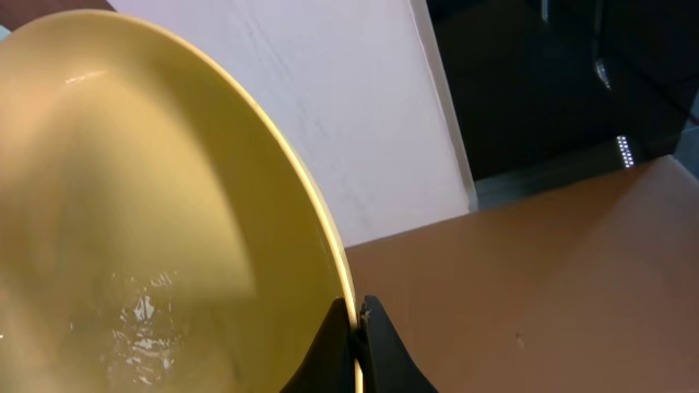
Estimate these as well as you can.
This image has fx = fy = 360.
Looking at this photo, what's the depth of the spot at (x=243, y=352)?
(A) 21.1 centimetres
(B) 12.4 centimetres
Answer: B
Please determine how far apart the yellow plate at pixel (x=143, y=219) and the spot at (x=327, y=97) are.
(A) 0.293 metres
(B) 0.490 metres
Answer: B
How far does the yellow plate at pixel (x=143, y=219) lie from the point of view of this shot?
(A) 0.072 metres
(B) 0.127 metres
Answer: B
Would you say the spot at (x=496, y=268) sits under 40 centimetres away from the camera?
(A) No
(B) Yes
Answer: A
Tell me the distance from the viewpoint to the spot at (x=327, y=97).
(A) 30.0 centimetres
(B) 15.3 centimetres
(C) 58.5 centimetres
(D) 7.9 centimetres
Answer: C
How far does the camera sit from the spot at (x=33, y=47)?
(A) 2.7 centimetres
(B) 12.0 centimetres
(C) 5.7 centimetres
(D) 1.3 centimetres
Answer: B
